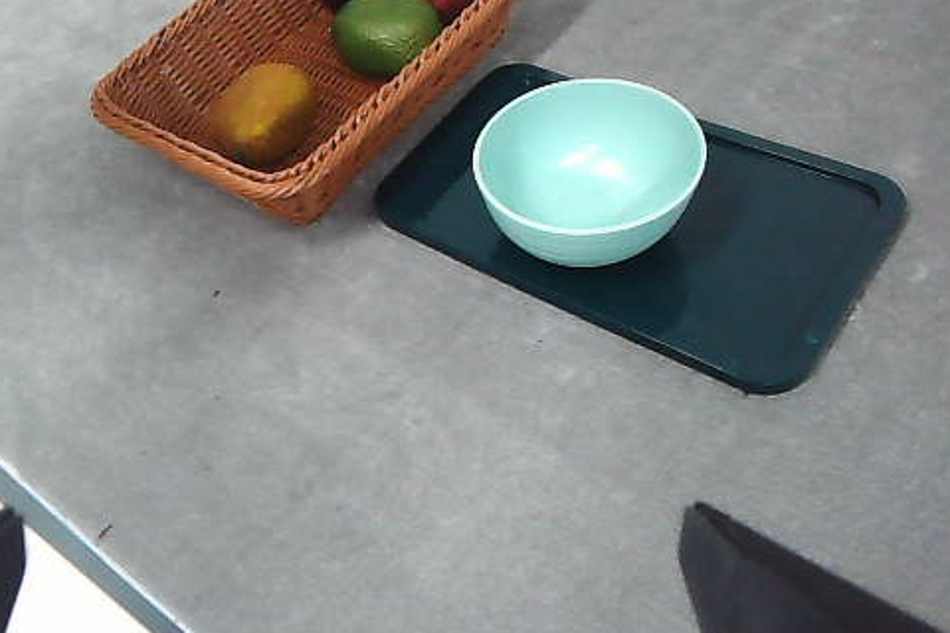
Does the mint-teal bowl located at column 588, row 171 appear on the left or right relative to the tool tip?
Right
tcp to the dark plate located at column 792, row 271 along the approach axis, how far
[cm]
Roughly 34.4 centimeters
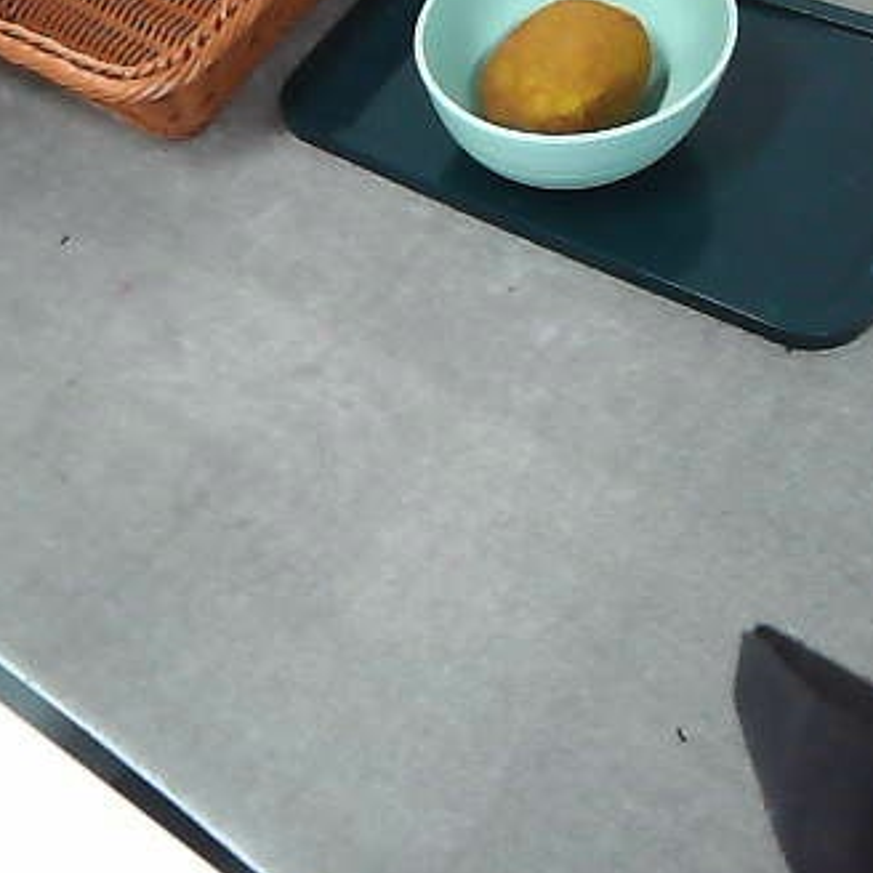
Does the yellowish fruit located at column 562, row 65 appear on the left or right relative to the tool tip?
Right
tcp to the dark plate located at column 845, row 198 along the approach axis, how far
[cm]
Roughly 34.9 centimeters
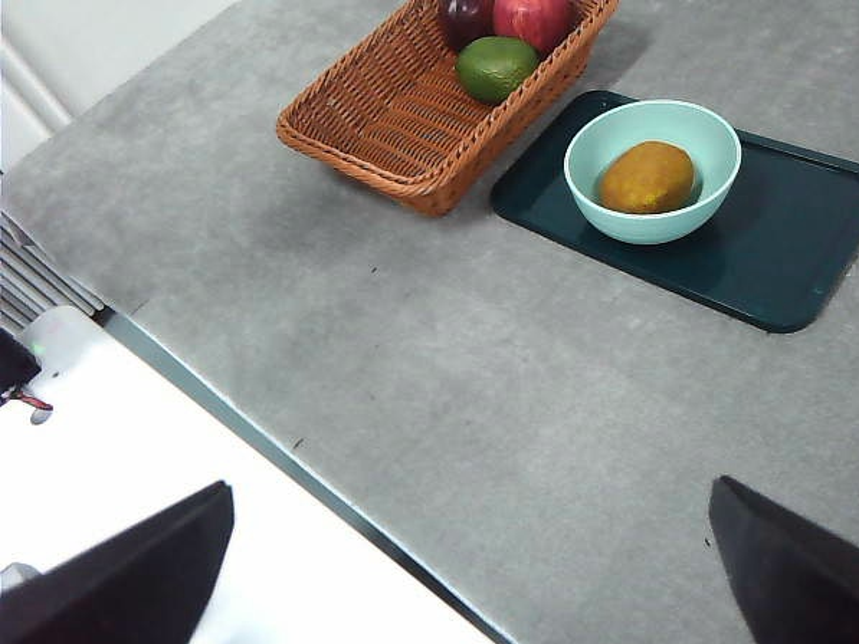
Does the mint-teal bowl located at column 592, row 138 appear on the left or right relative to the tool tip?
Right
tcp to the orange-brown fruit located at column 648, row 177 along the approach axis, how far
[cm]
Roughly 36.4 centimeters
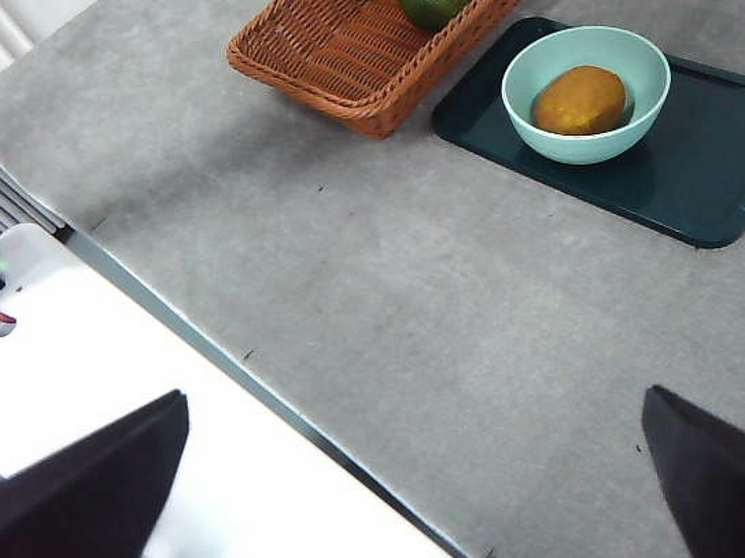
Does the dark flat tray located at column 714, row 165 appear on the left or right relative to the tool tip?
Right
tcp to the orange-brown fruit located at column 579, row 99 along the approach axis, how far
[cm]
Roughly 36.5 centimeters
